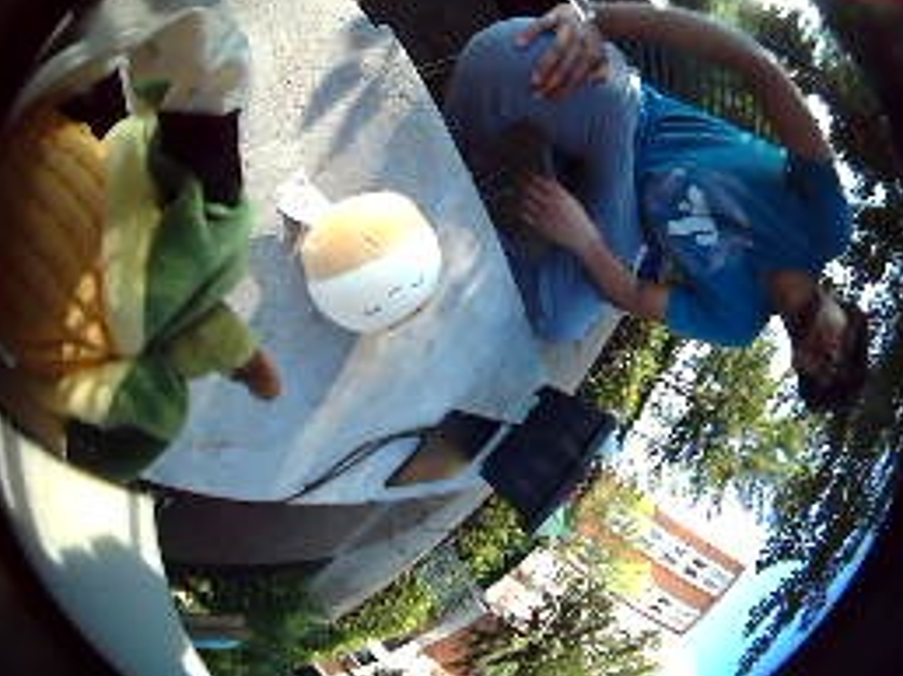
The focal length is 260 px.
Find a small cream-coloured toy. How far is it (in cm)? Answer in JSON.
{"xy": [372, 257], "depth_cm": 18.2}
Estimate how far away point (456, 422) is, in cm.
55.9
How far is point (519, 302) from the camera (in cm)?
56.3
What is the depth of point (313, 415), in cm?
31.2
